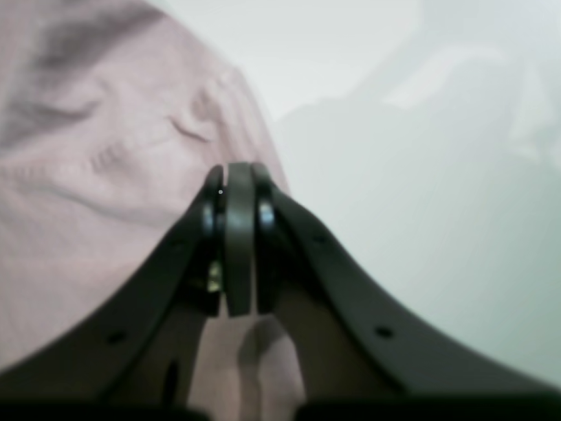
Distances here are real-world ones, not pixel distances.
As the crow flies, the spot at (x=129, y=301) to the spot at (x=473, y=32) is 6 in.
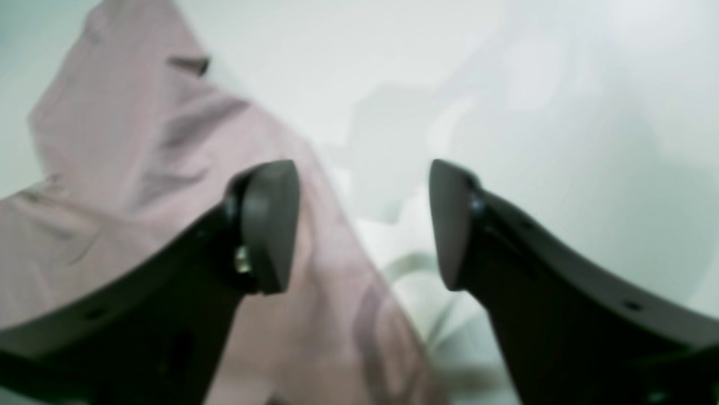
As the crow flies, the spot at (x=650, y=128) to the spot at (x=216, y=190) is 9 in.
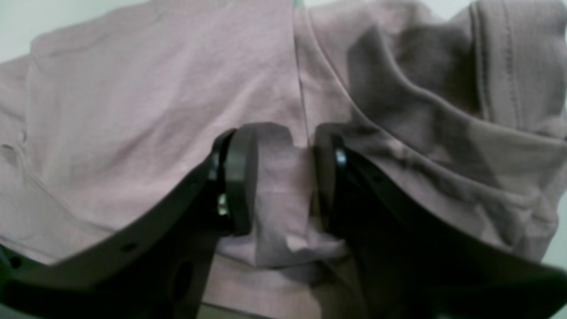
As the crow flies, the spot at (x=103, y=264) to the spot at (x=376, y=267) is 3 in.
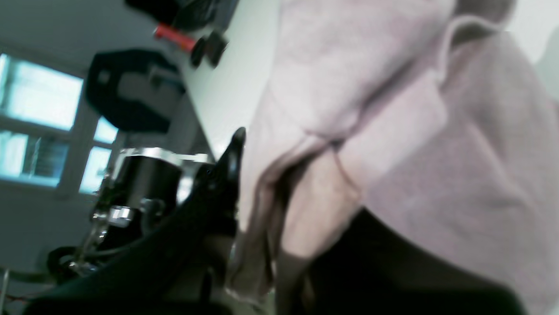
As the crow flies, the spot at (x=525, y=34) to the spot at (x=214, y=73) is 18 in.
